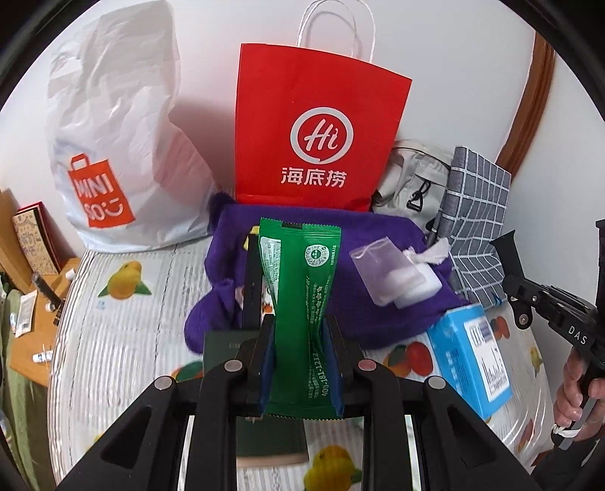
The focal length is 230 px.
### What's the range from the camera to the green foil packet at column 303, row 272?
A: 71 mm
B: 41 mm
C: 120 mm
C

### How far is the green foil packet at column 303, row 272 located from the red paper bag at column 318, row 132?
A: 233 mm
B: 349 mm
A

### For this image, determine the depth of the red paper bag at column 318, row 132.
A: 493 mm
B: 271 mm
B

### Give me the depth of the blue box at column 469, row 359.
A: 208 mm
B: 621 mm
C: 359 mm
A

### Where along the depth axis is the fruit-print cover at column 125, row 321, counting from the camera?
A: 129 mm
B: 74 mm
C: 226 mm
C

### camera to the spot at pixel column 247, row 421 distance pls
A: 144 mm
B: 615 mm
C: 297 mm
A

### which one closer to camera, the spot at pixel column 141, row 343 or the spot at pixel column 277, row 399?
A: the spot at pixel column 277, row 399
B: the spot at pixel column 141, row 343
A

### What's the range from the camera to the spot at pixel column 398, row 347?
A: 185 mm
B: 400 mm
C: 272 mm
C

